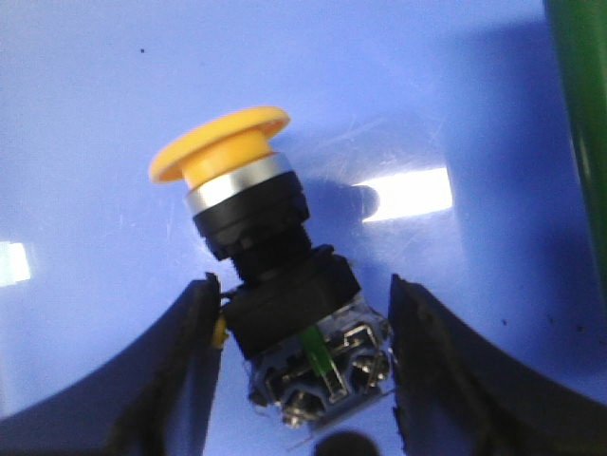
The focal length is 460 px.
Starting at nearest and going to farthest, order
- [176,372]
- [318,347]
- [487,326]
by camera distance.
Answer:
[176,372]
[318,347]
[487,326]

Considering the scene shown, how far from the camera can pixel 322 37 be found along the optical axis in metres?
0.16

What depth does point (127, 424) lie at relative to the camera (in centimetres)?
6.2

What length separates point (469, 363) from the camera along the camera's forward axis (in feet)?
0.26

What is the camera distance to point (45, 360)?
0.544ft

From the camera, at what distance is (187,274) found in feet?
0.54

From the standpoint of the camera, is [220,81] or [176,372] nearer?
[176,372]

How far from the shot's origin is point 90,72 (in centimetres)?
16.7

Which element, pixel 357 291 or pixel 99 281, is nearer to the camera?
pixel 357 291

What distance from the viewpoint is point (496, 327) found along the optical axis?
0.506ft

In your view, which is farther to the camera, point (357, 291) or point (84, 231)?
point (84, 231)

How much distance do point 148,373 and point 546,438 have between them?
0.06 m

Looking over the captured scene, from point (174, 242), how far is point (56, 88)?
7.0 cm

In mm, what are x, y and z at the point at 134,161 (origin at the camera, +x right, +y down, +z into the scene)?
(-60, -16, 166)

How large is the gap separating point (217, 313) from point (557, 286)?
11.0 cm

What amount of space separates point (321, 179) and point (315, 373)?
0.234ft

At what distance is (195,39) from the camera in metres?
0.17

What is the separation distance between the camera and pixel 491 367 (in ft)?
0.26

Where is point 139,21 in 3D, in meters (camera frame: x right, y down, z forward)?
(-0.058, -0.066, 0.166)

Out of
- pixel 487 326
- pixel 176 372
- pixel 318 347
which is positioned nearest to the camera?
pixel 176 372

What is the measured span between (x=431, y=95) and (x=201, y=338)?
4.31 inches

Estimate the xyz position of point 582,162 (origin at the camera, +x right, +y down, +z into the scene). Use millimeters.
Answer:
(62, -10, 105)

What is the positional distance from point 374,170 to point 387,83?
0.100 ft
